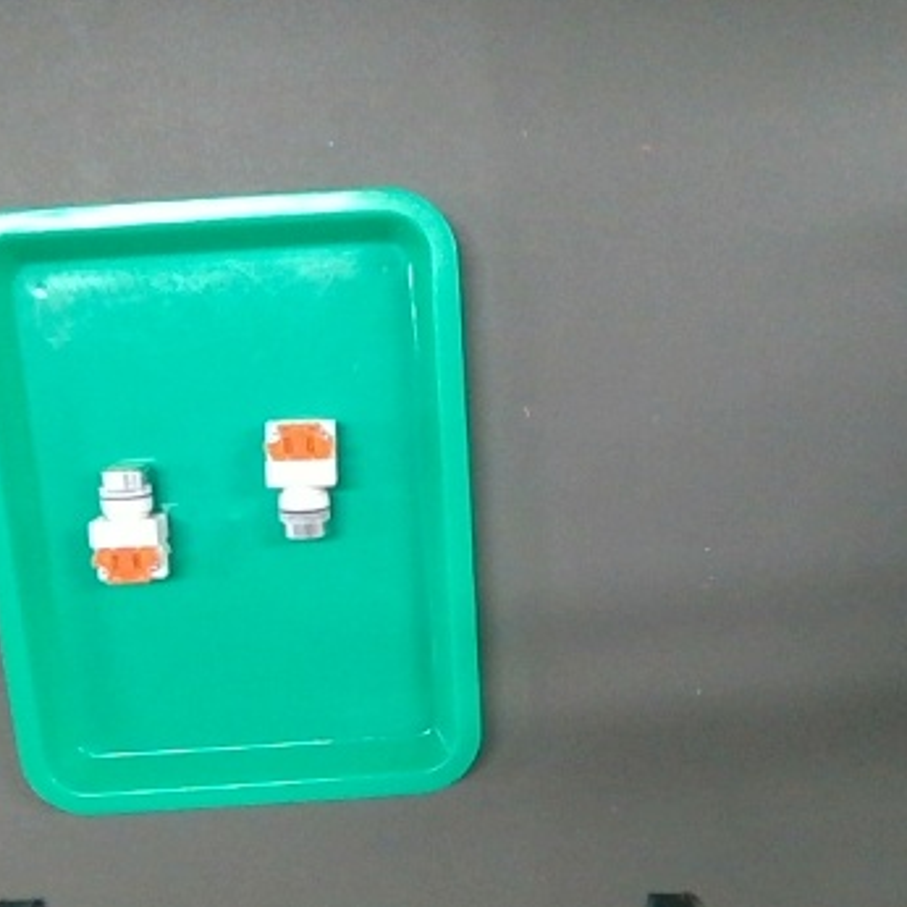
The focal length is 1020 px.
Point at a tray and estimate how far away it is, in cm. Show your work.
Pixel: (229, 661)
Opposite edges: (199, 201), (234, 803)
Apparent size = √((234 − 199)² + (803 − 201)²) = 603 px
Real size ≈ 33.1 cm
Depth = focal length × real size ÷ apparent size = 1020 × 33.1 ÷ 603 = 56.0 cm
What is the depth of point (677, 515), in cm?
58.5
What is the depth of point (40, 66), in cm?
52.2
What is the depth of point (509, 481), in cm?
57.7
